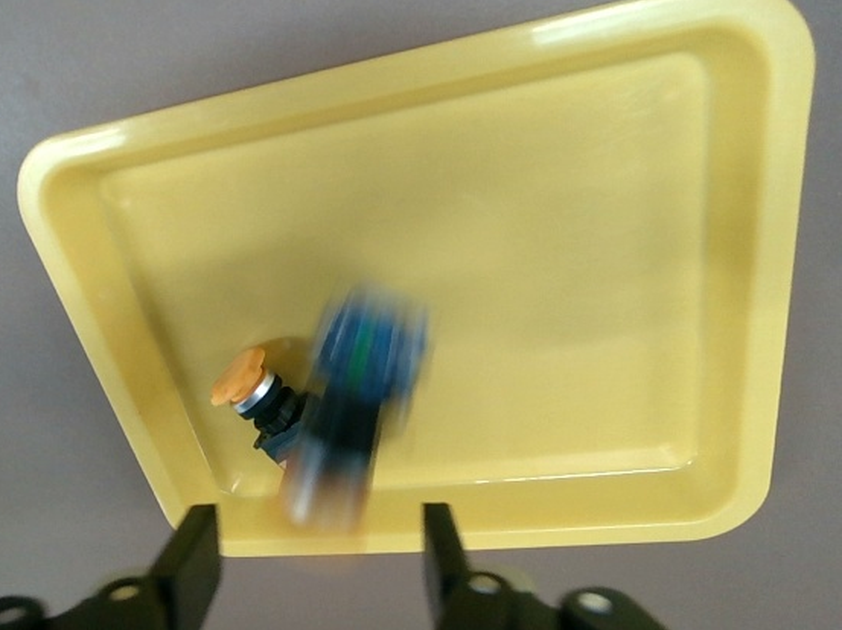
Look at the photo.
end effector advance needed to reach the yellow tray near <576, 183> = 10.7cm.
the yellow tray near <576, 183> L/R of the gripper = Right.
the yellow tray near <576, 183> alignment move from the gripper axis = Right by 10.8cm, up by 10.6cm.
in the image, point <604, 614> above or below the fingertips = Below.
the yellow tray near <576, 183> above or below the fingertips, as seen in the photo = Above.
